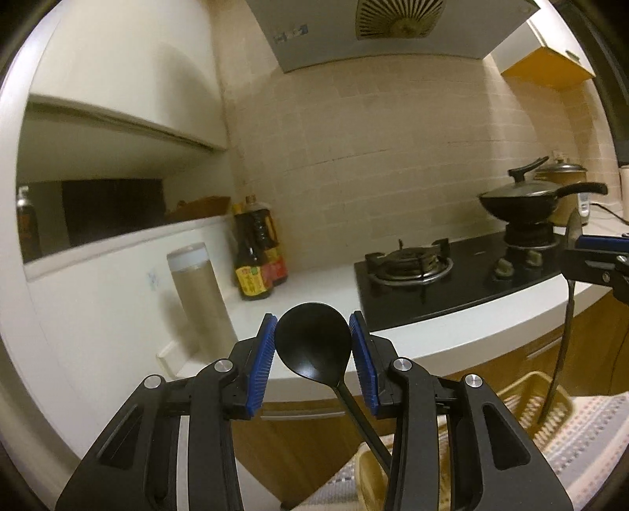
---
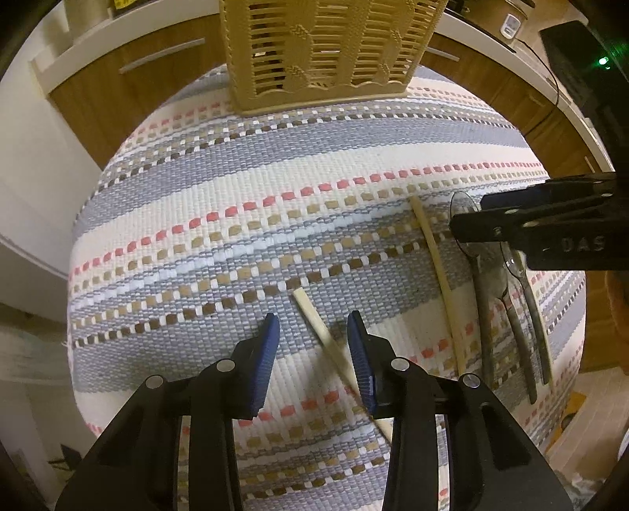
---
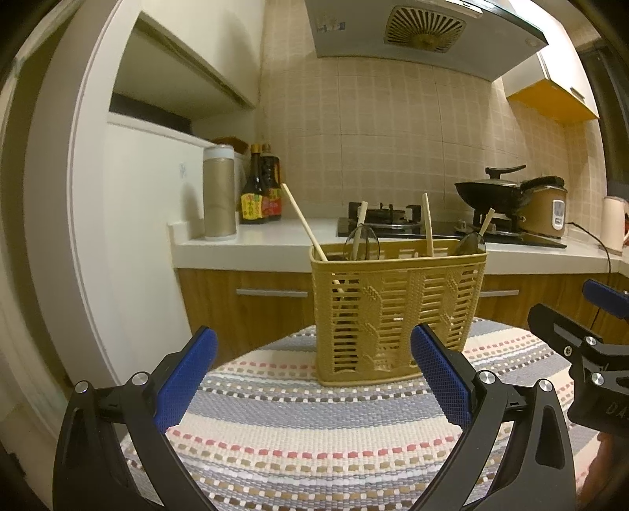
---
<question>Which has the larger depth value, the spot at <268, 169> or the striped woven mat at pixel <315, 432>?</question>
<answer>Between the spot at <268, 169> and the striped woven mat at pixel <315, 432>, the one lying at greater depth is the spot at <268, 169>.</answer>
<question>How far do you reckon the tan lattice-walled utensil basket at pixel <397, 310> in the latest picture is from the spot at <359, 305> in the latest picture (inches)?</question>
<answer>Between the tan lattice-walled utensil basket at pixel <397, 310> in the latest picture and the spot at <359, 305> in the latest picture, the distance is 1.5 inches.</answer>
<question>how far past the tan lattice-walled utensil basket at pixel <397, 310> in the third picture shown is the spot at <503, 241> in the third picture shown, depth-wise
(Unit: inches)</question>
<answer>The distance from the camera to the spot at <503, 241> in the third picture shown minus the distance to the tan lattice-walled utensil basket at pixel <397, 310> in the third picture shown comes out to 9.8 inches.</answer>
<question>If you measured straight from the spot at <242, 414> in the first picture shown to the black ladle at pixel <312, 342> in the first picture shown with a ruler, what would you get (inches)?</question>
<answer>The distance of the spot at <242, 414> in the first picture shown from the black ladle at pixel <312, 342> in the first picture shown is about 2.1 inches.</answer>
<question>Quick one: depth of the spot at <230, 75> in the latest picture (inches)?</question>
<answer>Looking through the camera, the spot at <230, 75> in the latest picture is about 23.9 inches away.</answer>
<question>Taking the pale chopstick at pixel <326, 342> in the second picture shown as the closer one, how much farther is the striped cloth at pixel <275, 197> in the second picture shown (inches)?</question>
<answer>Along the optical axis, the striped cloth at pixel <275, 197> in the second picture shown is offset behind the pale chopstick at pixel <326, 342> in the second picture shown by 1.0 inches.</answer>
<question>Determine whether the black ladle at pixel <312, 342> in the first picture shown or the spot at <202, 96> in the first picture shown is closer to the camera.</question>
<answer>Between the black ladle at pixel <312, 342> in the first picture shown and the spot at <202, 96> in the first picture shown, the one more in the foreground is the black ladle at pixel <312, 342> in the first picture shown.</answer>
